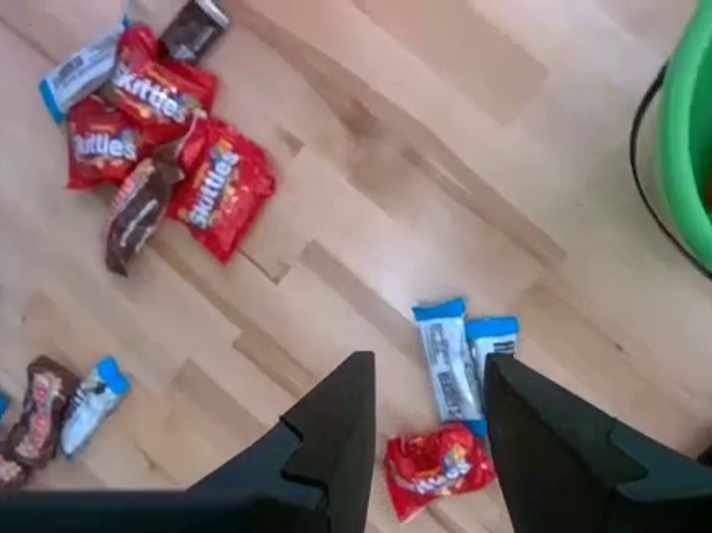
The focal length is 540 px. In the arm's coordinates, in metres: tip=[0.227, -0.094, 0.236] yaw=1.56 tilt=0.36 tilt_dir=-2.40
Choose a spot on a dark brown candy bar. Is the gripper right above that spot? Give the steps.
Dark brown candy bar: pixel (200, 23)
Where the gripper would land: (505, 286)
Error right in the image ≈ -0.200 m
Error up in the image ≈ 0.173 m
Image right, in the arm's axes = (cos(yaw), sin(yaw)) = (cos(1.56), sin(1.56)) = (0.011, 1.000)
Image up, in the arm's axes = (-sin(yaw), cos(yaw)) = (-1.000, 0.011)
Move = error right * image right + error up * image up = -0.200 * (0.011, 1.000) + 0.173 * (-1.000, 0.011) = (-0.175, -0.198) m
Target = tip + move = (0.227, -0.094) + (-0.175, -0.198) = (0.052, -0.292) m
Length of the move = sqrt((-0.175)^2 + (-0.198)^2) = 0.264 m
Lined up (within 0.02 m)? 0.264 >= 0.02, so no
